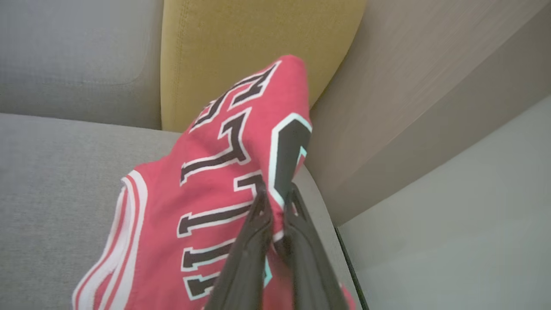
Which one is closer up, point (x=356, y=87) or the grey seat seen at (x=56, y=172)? the grey seat seen at (x=56, y=172)
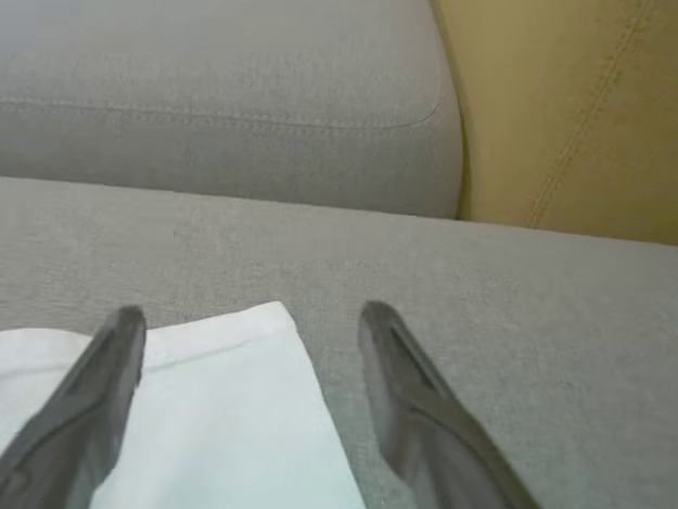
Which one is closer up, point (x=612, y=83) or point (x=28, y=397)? point (x=28, y=397)
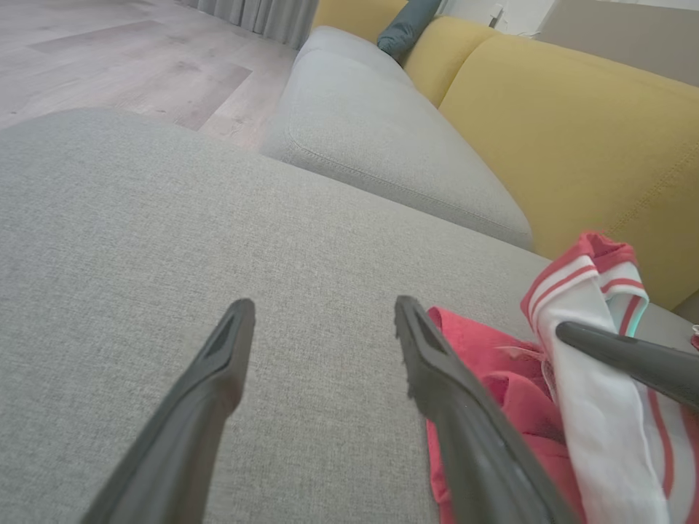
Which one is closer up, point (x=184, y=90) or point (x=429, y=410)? point (x=429, y=410)
